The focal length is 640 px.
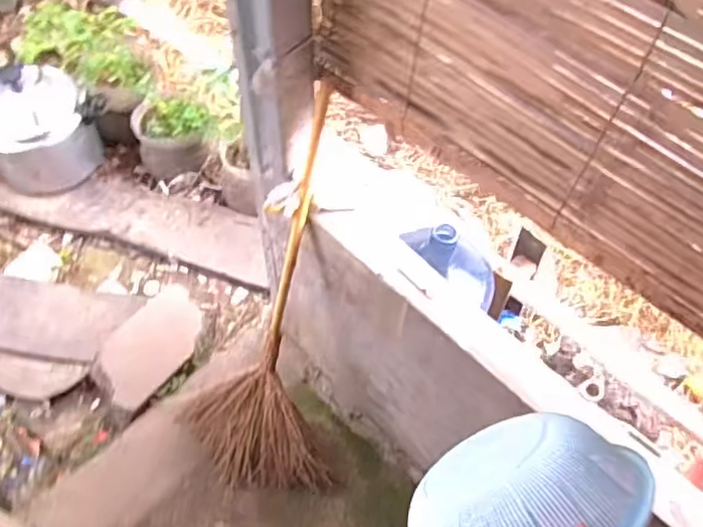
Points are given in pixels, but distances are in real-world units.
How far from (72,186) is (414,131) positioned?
147.9 cm

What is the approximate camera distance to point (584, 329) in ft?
5.794

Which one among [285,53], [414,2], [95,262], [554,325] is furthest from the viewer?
[95,262]

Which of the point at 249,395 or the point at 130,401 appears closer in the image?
the point at 249,395

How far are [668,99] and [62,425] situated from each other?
1.533 metres

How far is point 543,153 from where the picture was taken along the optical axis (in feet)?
2.602

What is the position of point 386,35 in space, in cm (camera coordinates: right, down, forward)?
(4.9, -31.6, 88.2)

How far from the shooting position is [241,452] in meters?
1.445

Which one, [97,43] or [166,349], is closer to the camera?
[166,349]

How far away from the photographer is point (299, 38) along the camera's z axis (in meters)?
0.891

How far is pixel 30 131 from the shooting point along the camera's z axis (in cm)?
192.5

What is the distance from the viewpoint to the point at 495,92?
0.794m

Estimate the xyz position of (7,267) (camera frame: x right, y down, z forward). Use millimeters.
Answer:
(-1025, 11, 1895)

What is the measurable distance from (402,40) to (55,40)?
1522mm

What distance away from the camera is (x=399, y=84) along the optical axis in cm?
92.0

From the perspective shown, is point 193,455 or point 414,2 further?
point 193,455

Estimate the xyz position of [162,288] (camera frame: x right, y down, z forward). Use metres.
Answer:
(-0.550, 0.072, 1.851)

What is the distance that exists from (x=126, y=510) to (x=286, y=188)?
859mm

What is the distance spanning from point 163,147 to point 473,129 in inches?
56.25

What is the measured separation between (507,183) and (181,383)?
1.050 m

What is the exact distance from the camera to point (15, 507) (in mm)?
1468

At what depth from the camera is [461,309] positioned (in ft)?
3.420

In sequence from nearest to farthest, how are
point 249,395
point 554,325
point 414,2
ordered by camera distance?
point 414,2 < point 249,395 < point 554,325
